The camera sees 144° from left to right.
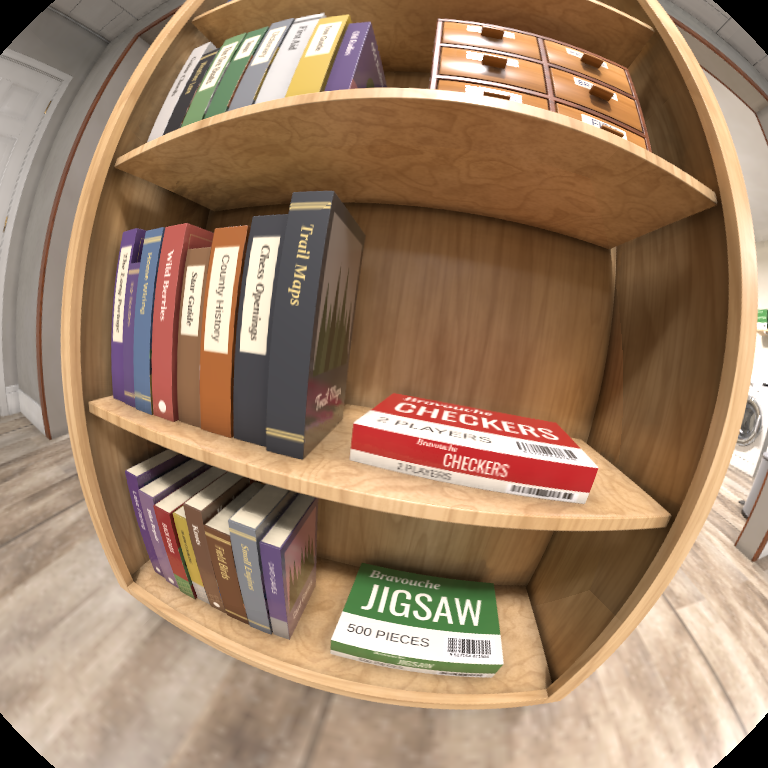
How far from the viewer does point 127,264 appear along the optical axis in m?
0.282

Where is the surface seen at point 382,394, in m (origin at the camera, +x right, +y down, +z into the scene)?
(-0.002, 0.017, 0.486)

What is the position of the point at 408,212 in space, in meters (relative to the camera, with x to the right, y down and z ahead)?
(0.039, -0.272, 0.431)

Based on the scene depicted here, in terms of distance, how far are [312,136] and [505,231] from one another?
31.8 centimetres

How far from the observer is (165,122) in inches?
9.31

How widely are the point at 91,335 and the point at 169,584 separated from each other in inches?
17.67

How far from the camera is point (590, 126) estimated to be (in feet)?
0.502

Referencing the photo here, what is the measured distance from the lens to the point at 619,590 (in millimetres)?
246

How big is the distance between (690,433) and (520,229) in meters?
0.379

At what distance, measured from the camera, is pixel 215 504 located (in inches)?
13.94

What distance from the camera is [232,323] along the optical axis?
270mm

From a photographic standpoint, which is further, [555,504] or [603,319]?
[603,319]

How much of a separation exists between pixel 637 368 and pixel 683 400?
11.1cm

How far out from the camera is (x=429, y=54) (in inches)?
12.29

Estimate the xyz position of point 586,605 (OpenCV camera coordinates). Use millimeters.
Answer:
(303, 332, 299)

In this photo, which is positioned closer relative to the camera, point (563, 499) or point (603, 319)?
point (563, 499)

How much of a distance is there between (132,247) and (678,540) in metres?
0.718

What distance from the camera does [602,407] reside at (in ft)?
1.366

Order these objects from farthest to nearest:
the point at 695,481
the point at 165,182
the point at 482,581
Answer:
1. the point at 482,581
2. the point at 165,182
3. the point at 695,481

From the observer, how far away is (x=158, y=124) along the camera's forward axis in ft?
0.781

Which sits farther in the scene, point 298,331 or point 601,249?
point 601,249

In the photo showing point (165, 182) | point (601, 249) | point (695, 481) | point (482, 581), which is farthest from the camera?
point (482, 581)

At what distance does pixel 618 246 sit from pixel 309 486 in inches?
22.90
